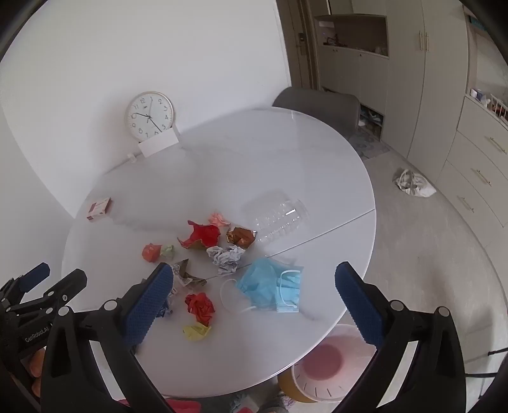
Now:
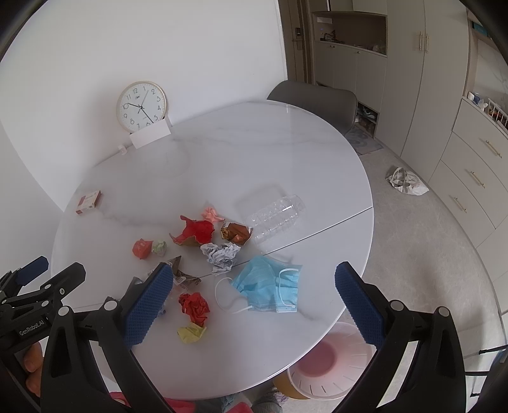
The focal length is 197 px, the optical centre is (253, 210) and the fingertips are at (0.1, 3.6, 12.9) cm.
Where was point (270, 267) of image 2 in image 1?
[272, 268]
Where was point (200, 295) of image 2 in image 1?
[205, 295]
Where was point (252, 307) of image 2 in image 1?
[255, 307]
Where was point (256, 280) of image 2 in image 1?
[258, 280]
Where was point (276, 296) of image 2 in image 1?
[277, 296]
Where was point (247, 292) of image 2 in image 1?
[249, 292]
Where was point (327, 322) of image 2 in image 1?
[329, 323]
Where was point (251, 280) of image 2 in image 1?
[253, 281]
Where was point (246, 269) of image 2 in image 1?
[249, 271]
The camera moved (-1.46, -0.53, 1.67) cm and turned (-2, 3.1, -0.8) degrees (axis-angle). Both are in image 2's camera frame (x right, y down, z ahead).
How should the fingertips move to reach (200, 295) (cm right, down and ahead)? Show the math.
In image 1: (205, 295)
Lens distortion: small
Without the rotation = (205, 295) rotated by (2, -3.1, 0.8) degrees = (193, 287)
Disparity in y = 287 − 295 = -8 px, too small to triangulate
Depth ≈ 31.8 cm
Right of the camera ≈ -9.4 cm
Down from the camera ≈ 15.2 cm
From the fingertips = (right, down, depth) − fingertips = (-9.4, 15.2, 31.8) − (0.1, 3.6, 12.9) = (-9.5, 11.6, 18.9) cm
Between the fingers? no
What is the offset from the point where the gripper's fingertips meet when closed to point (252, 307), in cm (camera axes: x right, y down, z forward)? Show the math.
In image 1: (255, 307)
Lens distortion: small
Without the rotation = (255, 307) rotated by (2, -3.1, 0.8) degrees = (243, 299)
Disparity in x = 243 − 252 = -9 px, too small to triangulate
Depth ≈ 32.4 cm
Right of the camera ≈ 0.0 cm
Down from the camera ≈ 17.4 cm
From the fingertips = (right, down, depth) − fingertips = (0.0, 17.4, 32.4) − (0.1, 3.6, 12.9) = (-0.1, 13.8, 19.5) cm
Between the fingers? no
